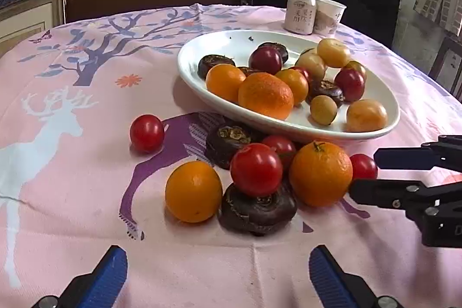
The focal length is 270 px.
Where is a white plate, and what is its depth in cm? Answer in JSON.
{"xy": [237, 45], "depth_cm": 34.2}
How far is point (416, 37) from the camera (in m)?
1.139
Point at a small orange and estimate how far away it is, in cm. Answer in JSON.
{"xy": [321, 173], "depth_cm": 16.3}
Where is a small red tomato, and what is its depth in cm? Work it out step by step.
Position in the image: (147, 128)
Edges: (129, 133), (164, 133)
Apparent size = 164 - 129 = 35 px
True size ≈ 2.7 cm
Depth = focal length * true size / apparent size = 270 * 2.7 / 35 = 20.8 cm
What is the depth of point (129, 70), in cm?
31.3
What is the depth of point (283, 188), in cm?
16.4
